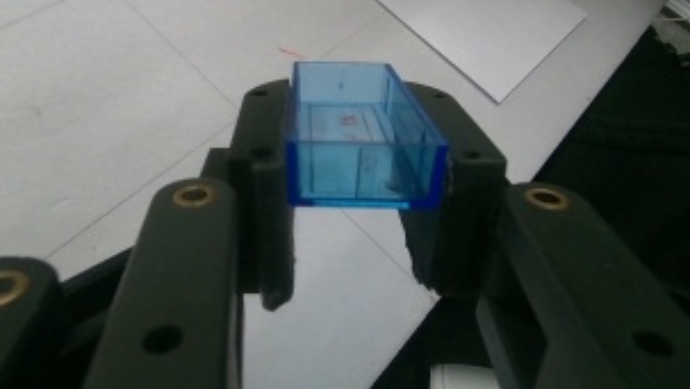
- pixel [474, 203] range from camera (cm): 9
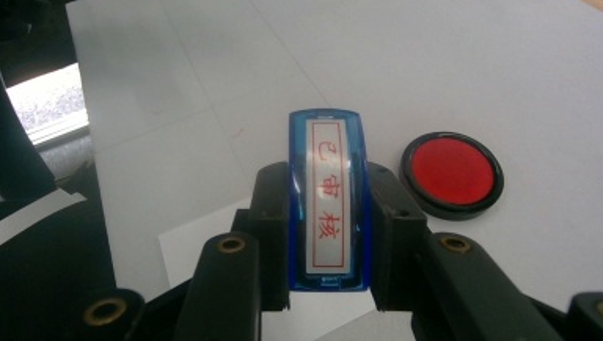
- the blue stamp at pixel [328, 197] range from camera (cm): 9
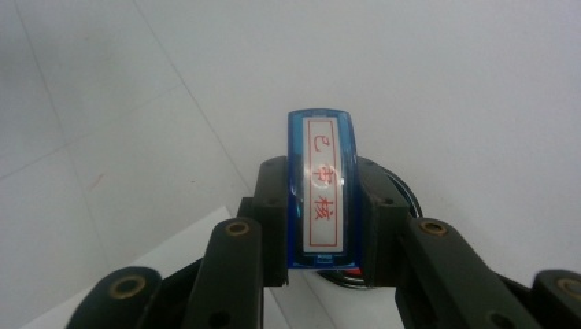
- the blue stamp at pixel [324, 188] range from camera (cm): 9
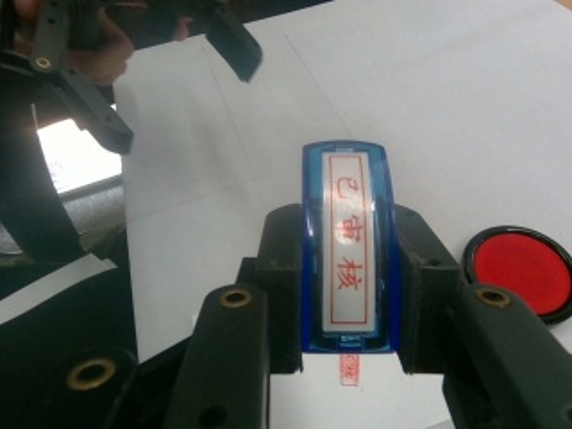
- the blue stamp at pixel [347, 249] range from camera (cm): 9
